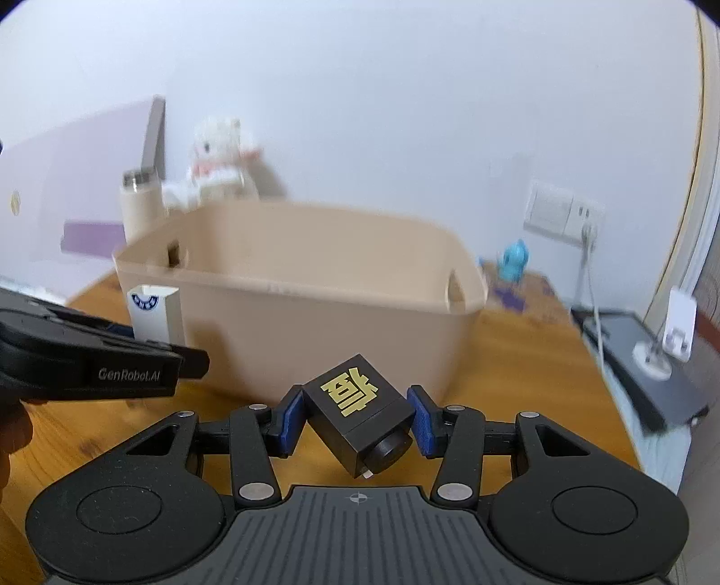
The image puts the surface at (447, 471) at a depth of 6.5 cm.
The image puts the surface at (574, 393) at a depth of 31.7 cm.
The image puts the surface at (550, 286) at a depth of 56.2 cm.
